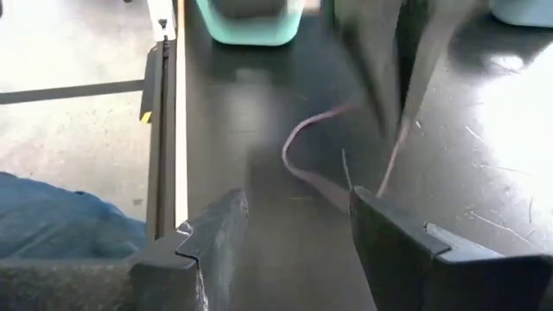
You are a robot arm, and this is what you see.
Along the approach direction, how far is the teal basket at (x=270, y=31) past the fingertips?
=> 18.6 cm
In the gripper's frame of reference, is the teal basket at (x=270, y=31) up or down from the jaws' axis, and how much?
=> Up 7.1 cm
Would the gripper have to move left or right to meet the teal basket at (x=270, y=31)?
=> Left
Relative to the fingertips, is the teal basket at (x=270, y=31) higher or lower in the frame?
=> Higher
